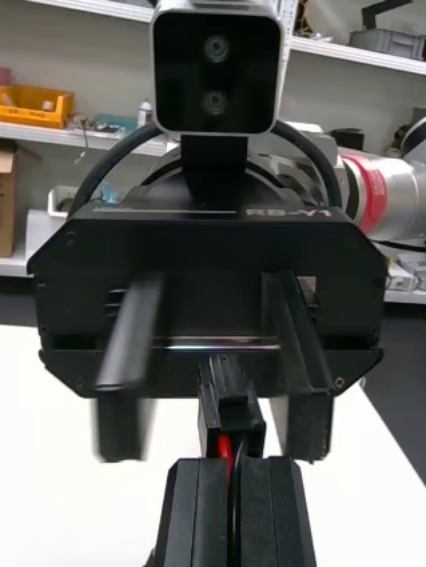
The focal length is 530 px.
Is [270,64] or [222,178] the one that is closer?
[270,64]

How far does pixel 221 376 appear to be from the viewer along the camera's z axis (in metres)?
0.13

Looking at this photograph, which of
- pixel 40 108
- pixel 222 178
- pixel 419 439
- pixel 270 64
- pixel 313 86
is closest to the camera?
pixel 270 64

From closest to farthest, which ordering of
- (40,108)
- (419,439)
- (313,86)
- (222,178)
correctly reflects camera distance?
(222,178)
(419,439)
(40,108)
(313,86)

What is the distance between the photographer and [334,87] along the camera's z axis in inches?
112.58

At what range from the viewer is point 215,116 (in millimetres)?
175

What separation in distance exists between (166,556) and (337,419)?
73.5 cm

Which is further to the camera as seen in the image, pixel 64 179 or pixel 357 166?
pixel 64 179

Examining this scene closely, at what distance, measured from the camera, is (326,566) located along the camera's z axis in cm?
54.3

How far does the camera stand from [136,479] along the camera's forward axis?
618 mm

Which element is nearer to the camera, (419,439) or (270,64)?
(270,64)

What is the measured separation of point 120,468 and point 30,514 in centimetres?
10.9

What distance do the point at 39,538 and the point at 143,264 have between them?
46.2 cm

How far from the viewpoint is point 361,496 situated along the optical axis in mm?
637

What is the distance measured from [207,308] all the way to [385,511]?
55.4 cm

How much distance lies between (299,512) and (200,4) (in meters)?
0.15

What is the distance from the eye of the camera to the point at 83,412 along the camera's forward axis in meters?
0.72

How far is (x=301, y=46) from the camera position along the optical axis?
2.39 metres

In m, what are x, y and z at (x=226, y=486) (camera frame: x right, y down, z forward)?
(0.003, 0.037, 0.101)

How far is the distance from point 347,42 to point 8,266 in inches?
83.95

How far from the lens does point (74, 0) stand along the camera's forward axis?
2.18 meters

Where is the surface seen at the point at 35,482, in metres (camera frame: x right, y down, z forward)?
(-0.190, 0.213, 0.597)

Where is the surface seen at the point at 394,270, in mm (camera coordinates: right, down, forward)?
(1026, -76, 2902)
